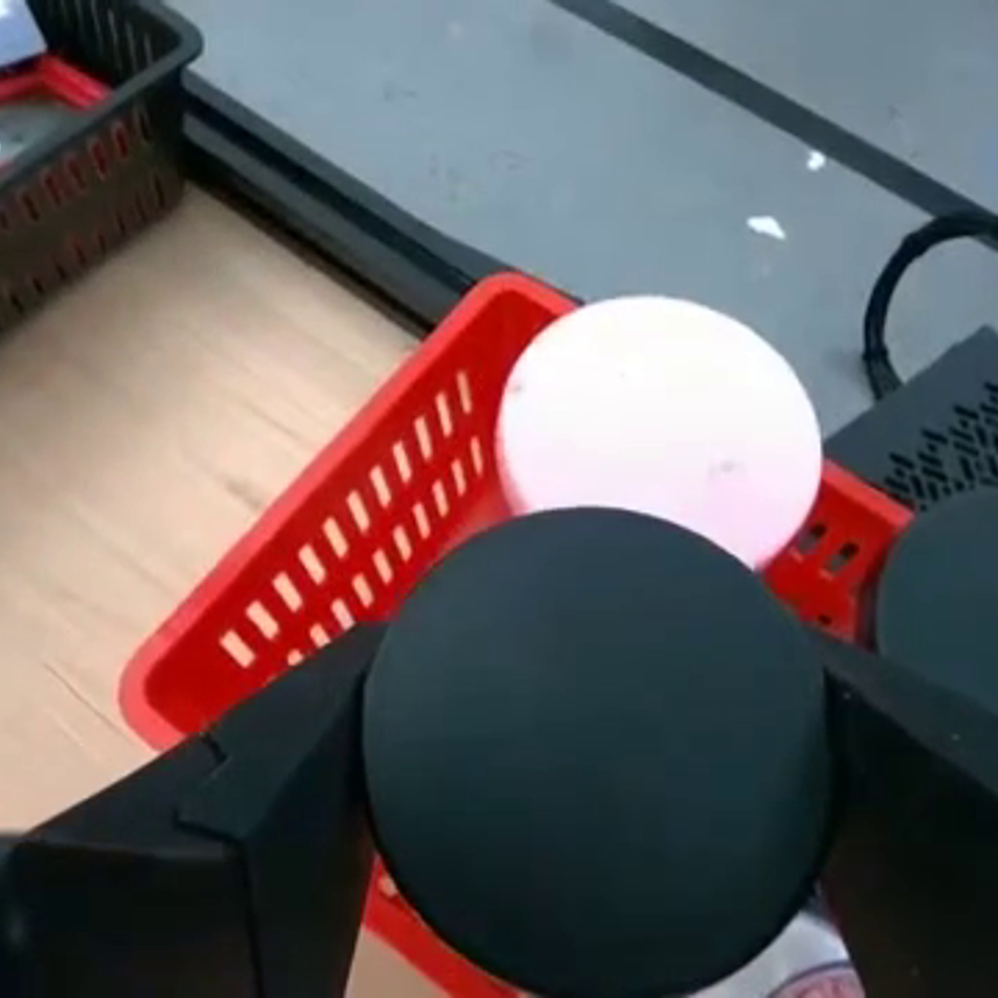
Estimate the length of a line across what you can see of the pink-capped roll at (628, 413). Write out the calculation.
Real size: about 4.4 cm
Edges: (509, 387), (820, 456)
Size in the image = sqrt((820 - 509)^2 + (456 - 387)^2) = 319 px
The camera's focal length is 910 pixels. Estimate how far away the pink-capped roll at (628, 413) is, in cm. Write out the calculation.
Depth = focal length * real size / size in the image = 910 * 4.4 / 319 = 12.6 cm
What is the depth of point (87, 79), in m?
0.242
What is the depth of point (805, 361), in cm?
131.1
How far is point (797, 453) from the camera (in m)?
0.124
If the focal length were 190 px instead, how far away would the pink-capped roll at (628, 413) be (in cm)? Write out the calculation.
Depth = focal length * real size / size in the image = 190 * 4.4 / 319 = 2.6 cm
